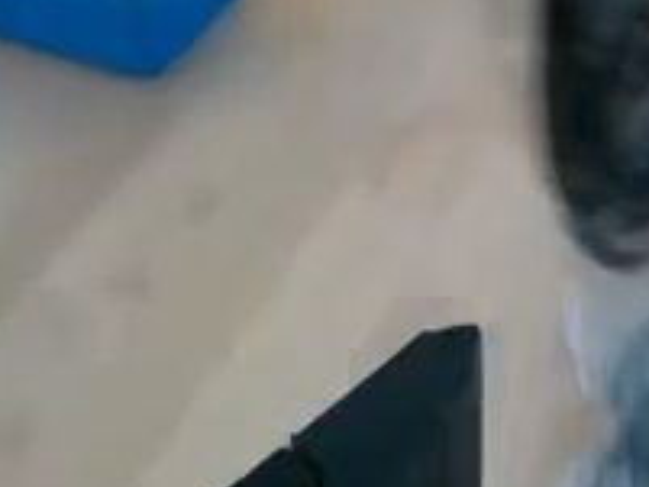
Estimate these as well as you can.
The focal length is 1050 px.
range to pixel (79, 40): 552 millimetres
range to pixel (582, 375): 399 millimetres
range to pixel (43, 324): 448 millimetres
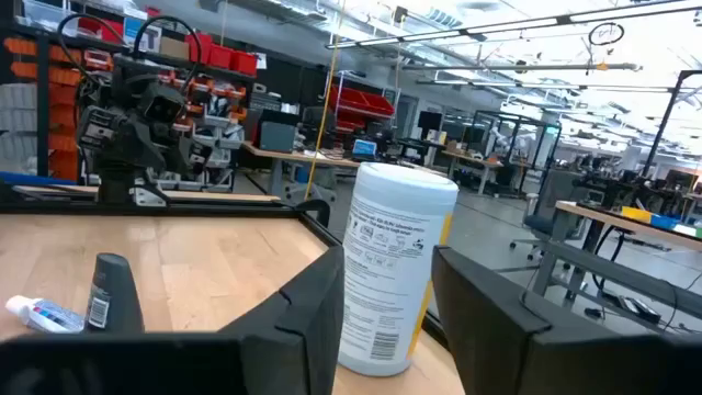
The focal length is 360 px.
range to pixel (529, 128): 5421 millimetres
range to pixel (508, 132): 5502 millimetres
range to pixel (547, 149): 5367 millimetres
